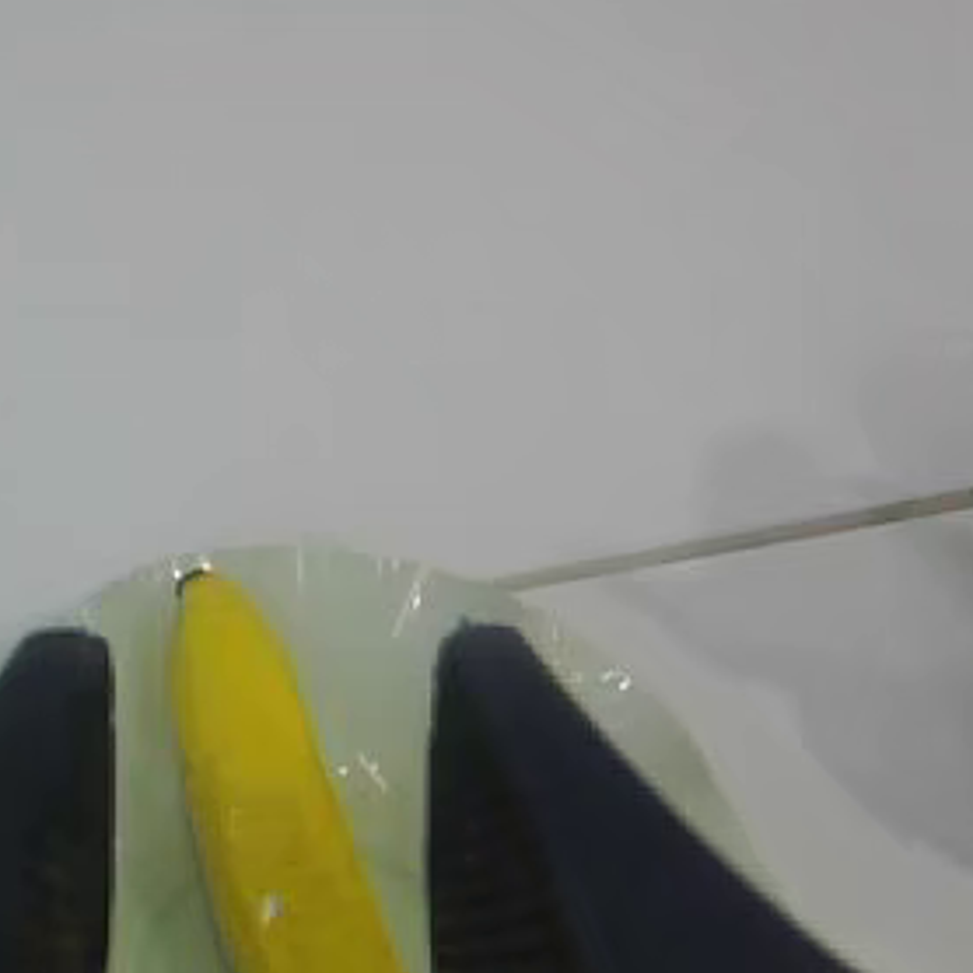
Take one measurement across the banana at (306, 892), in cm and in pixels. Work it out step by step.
Physical size ≈ 4.0 cm
Edges: (219, 927), (365, 869)
Size in pixels = √((365 - 219)² + (927 - 869)²) = 157 px
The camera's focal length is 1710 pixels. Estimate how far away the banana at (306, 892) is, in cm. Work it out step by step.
Distance = focal length × physical size / size in pixels = 1710 × 4.0 / 157 = 43.6 cm
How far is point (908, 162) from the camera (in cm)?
85.3
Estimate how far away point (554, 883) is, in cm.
8.4
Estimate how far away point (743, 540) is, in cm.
62.0
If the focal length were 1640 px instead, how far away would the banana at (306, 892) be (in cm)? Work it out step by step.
Distance = focal length × physical size / size in pixels = 1640 × 4.0 / 157 = 41.8 cm
